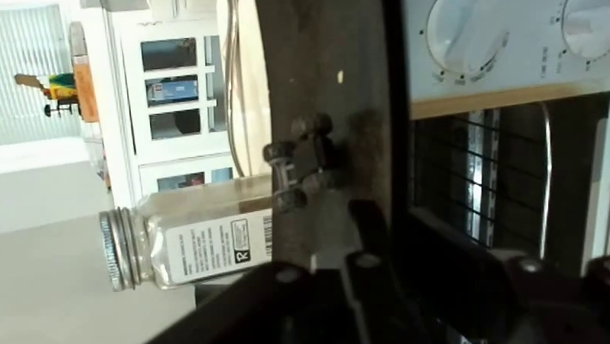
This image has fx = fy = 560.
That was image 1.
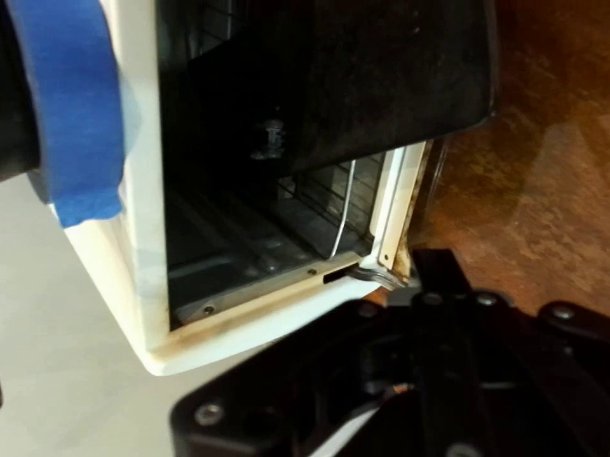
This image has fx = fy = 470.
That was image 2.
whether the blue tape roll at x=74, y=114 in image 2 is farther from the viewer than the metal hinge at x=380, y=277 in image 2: No
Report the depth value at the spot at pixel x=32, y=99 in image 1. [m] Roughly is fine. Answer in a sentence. The image puts the spot at pixel x=32, y=99 in image 1 at a depth of 2.2 meters.
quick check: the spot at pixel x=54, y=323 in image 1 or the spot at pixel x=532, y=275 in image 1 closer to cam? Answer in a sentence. Depth-wise, of the spot at pixel x=54, y=323 in image 1 and the spot at pixel x=532, y=275 in image 1, the nearer is the spot at pixel x=532, y=275 in image 1.
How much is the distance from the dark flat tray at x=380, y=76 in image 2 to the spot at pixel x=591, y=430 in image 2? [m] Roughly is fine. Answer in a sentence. The 3D distance between the dark flat tray at x=380, y=76 in image 2 and the spot at pixel x=591, y=430 in image 2 comes to 0.2 meters.
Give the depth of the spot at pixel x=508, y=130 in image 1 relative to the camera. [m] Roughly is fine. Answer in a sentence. As far as I can tell, the spot at pixel x=508, y=130 in image 1 is 0.4 meters from the camera.
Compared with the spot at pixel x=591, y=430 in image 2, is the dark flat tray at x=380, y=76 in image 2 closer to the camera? No
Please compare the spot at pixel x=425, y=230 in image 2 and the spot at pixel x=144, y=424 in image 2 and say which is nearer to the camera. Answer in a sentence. Between the spot at pixel x=425, y=230 in image 2 and the spot at pixel x=144, y=424 in image 2, the one that comes first in depth is the spot at pixel x=425, y=230 in image 2.
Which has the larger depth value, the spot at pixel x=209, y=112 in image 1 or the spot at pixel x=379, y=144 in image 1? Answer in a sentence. Comparing the spot at pixel x=379, y=144 in image 1 and the spot at pixel x=209, y=112 in image 1, the more distant object is the spot at pixel x=209, y=112 in image 1.
